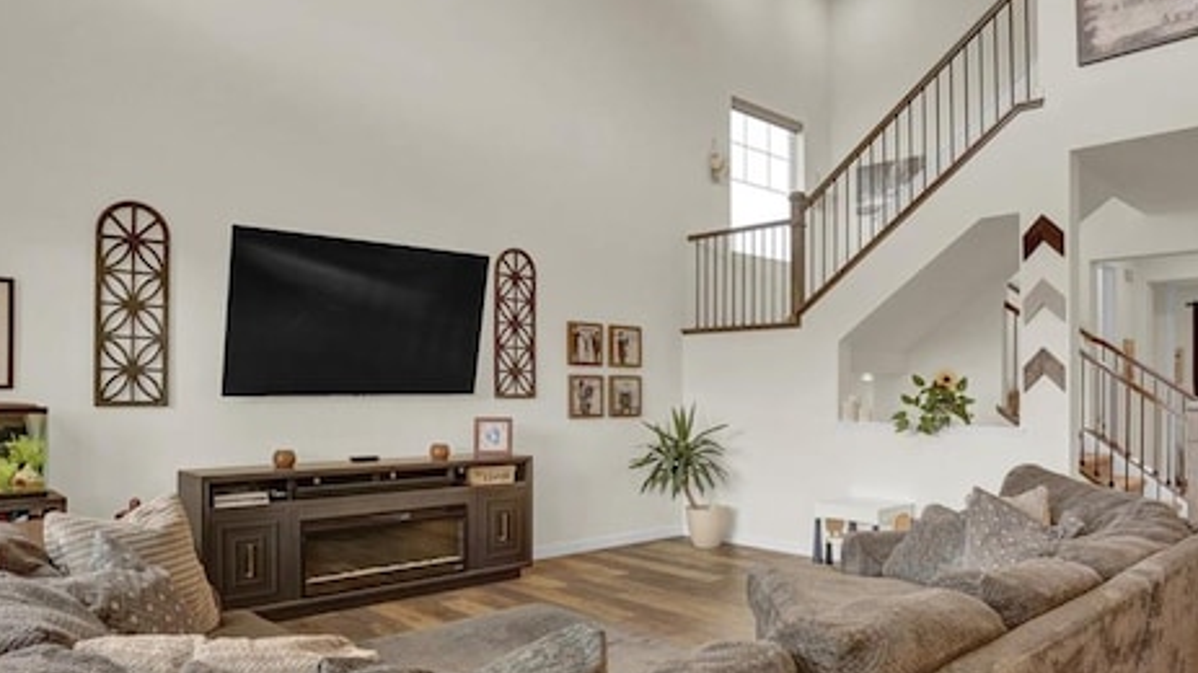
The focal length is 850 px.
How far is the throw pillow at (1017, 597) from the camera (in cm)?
190.6
